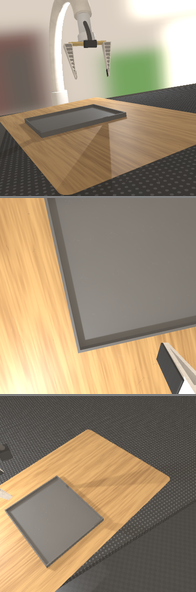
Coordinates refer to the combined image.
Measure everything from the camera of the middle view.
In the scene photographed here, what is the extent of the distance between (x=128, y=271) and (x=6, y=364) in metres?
0.210

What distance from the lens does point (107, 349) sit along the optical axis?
0.212m

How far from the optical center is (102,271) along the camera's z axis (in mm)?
200

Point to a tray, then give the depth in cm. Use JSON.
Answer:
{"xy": [140, 265], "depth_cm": 20.4}

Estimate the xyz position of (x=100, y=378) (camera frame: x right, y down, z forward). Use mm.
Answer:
(4, 119, 214)

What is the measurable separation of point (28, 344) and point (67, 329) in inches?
2.26

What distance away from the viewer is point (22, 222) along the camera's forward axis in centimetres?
19.0

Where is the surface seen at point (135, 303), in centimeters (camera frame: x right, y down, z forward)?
(5.2, 1.1, 20.7)

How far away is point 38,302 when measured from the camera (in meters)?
0.199

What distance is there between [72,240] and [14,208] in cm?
8.3

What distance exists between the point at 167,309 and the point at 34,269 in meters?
0.192

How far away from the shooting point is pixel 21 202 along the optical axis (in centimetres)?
18.8

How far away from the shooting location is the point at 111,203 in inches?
7.66

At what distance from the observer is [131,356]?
0.215 m

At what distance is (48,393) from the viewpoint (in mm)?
209
